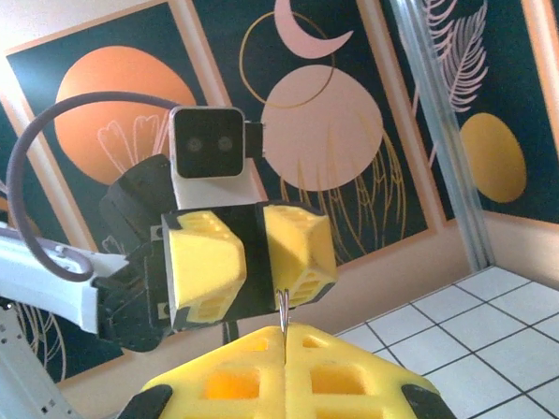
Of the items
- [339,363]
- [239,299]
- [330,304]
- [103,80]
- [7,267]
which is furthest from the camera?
[330,304]

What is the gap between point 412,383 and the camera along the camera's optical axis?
2.48 inches

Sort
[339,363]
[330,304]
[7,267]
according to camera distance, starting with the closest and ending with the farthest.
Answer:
[339,363], [7,267], [330,304]

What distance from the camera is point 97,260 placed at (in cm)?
34.6

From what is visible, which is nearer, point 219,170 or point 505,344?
point 219,170

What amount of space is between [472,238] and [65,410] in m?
0.795

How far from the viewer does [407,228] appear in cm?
80.7

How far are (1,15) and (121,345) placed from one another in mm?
672

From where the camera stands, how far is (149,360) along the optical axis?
29.99 inches

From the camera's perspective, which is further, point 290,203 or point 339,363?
point 290,203

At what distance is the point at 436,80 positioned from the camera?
0.748 meters

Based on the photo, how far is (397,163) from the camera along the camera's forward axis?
2.581ft

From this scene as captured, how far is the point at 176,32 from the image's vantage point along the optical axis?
692 mm

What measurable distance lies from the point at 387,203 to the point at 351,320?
0.266 m

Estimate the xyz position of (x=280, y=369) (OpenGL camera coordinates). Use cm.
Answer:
(0.0, -3.0, -6.8)

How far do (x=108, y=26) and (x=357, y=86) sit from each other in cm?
48.9

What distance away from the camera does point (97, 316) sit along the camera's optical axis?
0.306m

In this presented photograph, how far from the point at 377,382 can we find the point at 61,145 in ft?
2.535

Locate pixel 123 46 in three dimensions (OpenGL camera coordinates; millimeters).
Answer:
(-290, 304, -680)

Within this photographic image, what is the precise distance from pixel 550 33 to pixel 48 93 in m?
0.810

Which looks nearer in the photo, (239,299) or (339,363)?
(339,363)

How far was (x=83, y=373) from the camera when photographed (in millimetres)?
747

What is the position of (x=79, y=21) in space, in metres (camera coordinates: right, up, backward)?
(-0.364, 0.341, -0.663)
